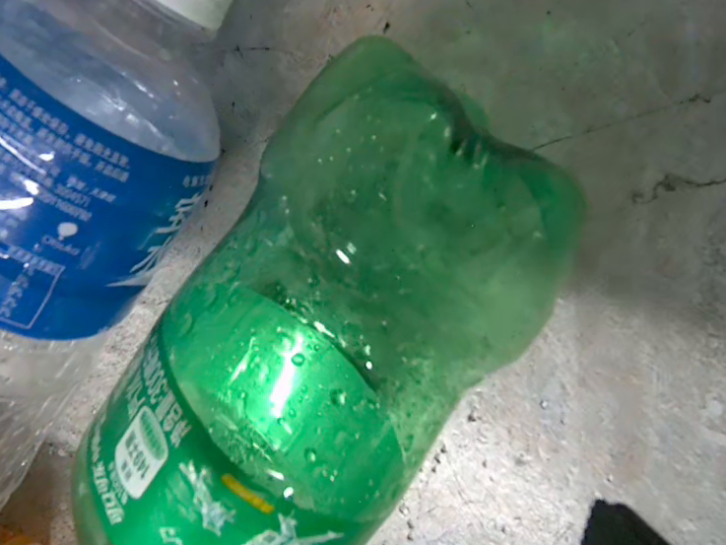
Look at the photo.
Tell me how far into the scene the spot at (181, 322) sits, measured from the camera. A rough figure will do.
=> 13 centimetres.
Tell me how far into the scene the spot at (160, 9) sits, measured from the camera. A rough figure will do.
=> 12 centimetres.
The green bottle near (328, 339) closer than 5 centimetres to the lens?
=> No.
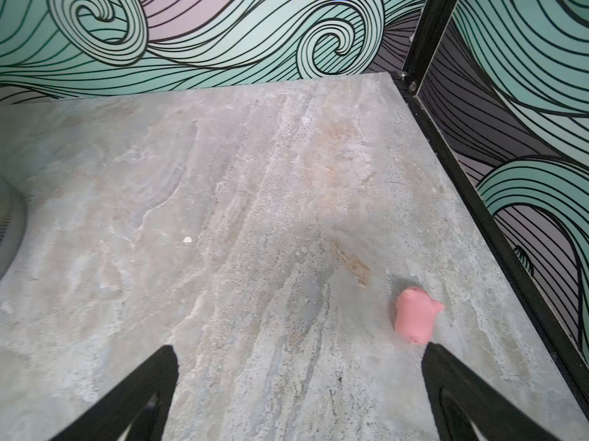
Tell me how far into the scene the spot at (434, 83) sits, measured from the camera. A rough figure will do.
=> 41 centimetres.
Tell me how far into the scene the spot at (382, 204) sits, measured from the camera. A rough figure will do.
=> 28 centimetres.
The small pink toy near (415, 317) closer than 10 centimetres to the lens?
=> No.
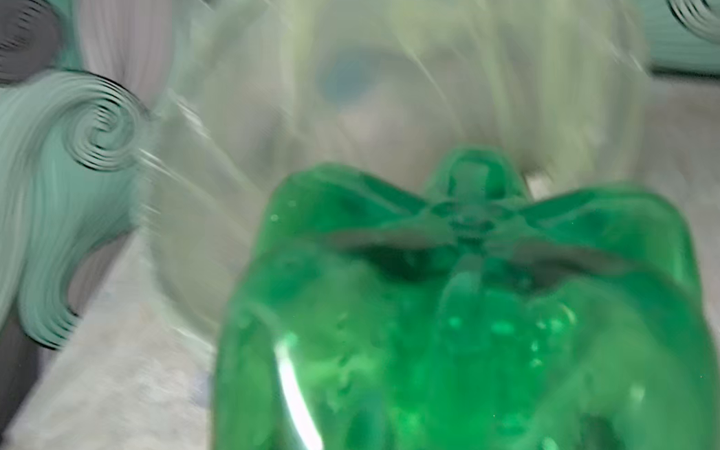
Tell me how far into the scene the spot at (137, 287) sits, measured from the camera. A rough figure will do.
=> 69 centimetres.
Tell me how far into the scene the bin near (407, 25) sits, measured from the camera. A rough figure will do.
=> 32 centimetres.
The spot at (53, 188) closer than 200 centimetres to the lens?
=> Yes.
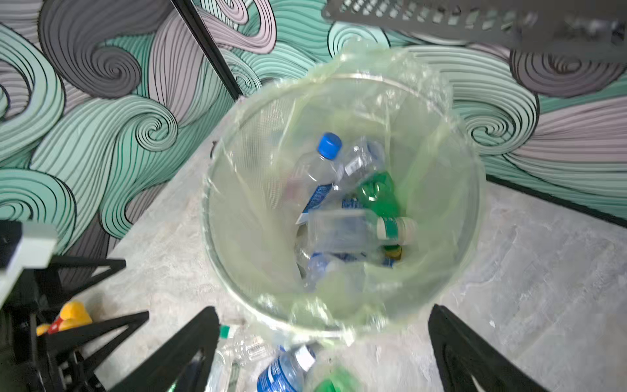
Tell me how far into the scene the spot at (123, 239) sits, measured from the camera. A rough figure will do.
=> 57 centimetres.
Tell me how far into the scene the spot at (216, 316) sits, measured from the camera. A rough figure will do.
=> 10 centimetres.
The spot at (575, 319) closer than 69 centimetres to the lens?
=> Yes.
